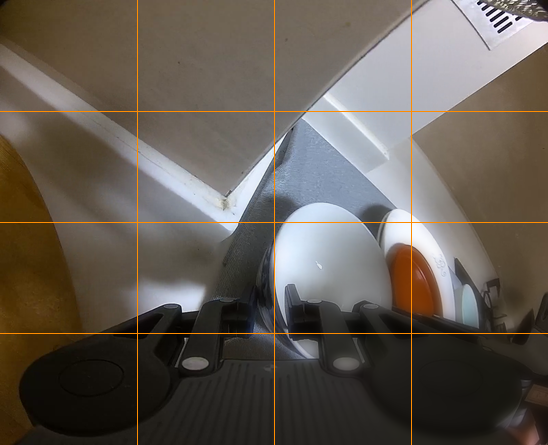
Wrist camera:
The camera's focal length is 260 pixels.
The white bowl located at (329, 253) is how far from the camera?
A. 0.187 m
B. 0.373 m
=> A.
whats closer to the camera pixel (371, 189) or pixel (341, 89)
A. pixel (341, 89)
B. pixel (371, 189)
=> A.
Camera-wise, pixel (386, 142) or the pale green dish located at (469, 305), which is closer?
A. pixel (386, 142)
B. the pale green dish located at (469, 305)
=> A.
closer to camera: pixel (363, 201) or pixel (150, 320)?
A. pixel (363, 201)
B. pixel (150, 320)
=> B.
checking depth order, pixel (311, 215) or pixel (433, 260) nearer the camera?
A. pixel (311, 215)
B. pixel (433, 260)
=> A.
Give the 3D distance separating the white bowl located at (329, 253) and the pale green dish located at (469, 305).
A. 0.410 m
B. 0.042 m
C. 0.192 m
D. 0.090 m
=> A.
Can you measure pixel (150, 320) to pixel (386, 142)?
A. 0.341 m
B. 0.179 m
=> A.
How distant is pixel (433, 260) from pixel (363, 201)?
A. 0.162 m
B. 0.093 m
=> A.
